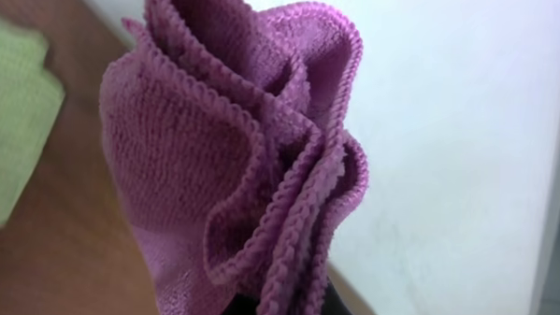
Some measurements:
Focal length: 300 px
Question: Point (482, 58) or point (449, 208): which one is farther away from the camera?
Answer: Point (449, 208).

Question: Is point (515, 194) further back in the scene than point (53, 275)? Write 1 for yes and 0 for no.
Answer: 1

Question: What's the camera depth reading for point (351, 232)? Report lengths in inches.
Answer: 22.3 inches.

